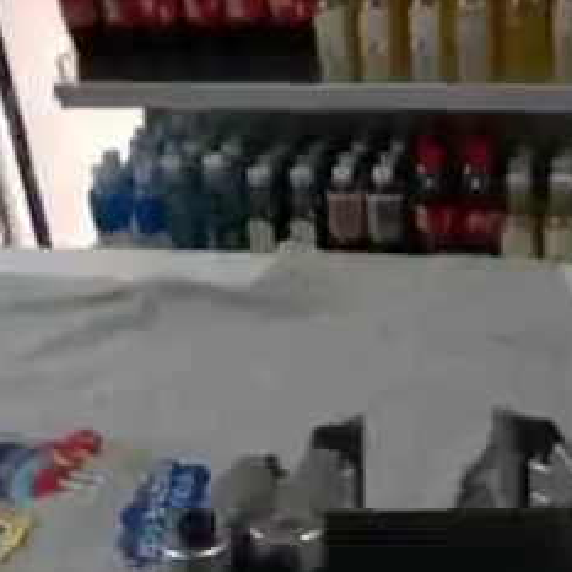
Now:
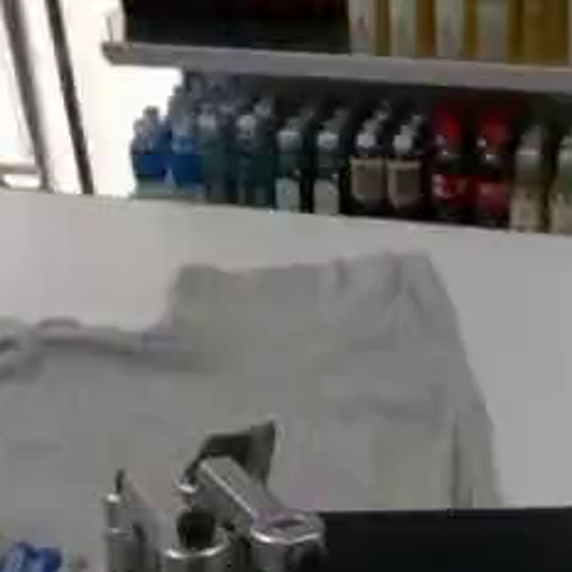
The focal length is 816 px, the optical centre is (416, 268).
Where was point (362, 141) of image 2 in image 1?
[338, 174]
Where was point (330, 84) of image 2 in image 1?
[300, 116]
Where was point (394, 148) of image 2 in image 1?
[372, 180]
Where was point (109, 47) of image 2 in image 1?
[62, 89]
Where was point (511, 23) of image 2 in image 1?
[491, 40]
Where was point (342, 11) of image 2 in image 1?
[309, 36]
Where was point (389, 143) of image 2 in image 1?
[367, 175]
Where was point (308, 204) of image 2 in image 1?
[283, 246]
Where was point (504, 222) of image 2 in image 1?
[495, 251]
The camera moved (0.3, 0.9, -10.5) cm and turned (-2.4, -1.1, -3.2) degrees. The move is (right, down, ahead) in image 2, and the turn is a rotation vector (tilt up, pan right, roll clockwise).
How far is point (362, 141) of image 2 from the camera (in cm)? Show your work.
Match in image 1: (338, 174)
Lens distortion: small
With the camera's turn undone = (338, 174) rotated by (2.4, 1.1, 3.2) degrees = (360, 136)
Shift in y = 136 - 141 = -5 px, too small to triangulate
Depth ~ 143.2 cm
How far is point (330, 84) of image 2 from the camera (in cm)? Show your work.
Match in image 1: (300, 116)
Lens distortion: small
With the camera's turn undone = (300, 116) rotated by (2.4, 1.1, 3.2) degrees = (325, 75)
Shift in y = 75 - 84 = -9 px, too small to triangulate
Depth ~ 161.6 cm
